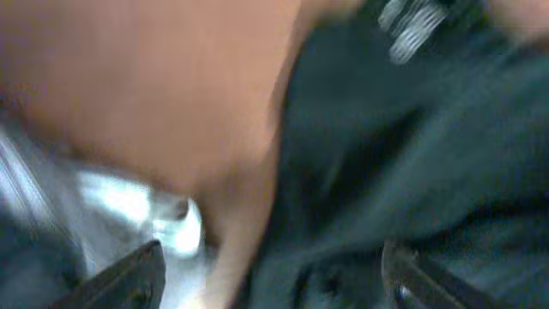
Along the tool axis, the black fabric near column 403, row 163 sits beyond the tool tip by 0.14 meters.
Relative to my fingers, the black fabric near column 403, row 163 is on my right.
